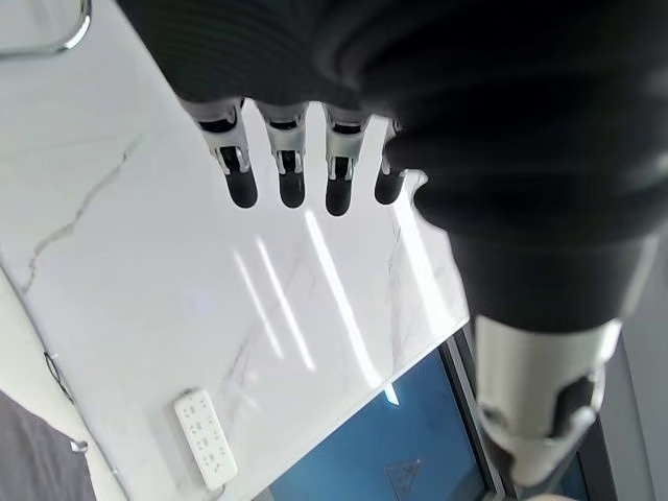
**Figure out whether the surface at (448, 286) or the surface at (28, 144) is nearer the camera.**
the surface at (28, 144)

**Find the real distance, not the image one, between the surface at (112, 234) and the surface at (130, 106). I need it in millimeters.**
about 279 mm

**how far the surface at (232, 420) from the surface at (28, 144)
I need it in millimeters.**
about 699 mm

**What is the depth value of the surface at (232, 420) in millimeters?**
about 776 mm

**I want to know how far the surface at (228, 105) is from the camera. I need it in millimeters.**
about 108 mm

